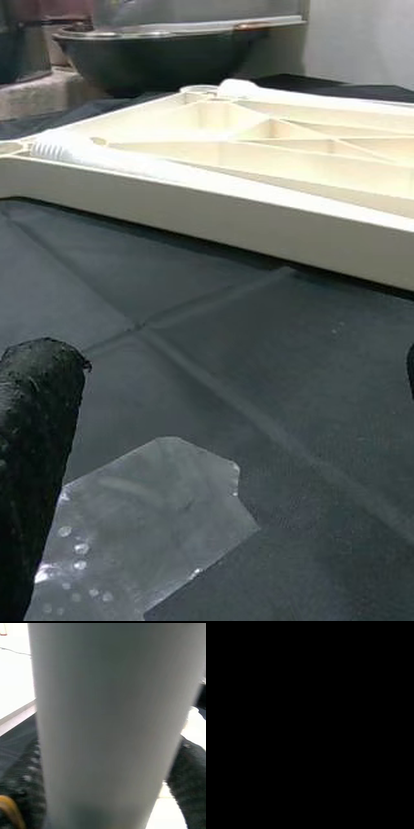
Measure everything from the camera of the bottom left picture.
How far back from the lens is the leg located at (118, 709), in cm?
4.8 centimetres

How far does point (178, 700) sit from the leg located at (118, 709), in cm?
1.8 centimetres

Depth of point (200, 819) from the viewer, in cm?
6.4 centimetres

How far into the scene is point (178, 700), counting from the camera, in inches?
2.0 inches

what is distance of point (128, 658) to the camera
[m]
0.043 metres

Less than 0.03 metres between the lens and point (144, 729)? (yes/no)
no

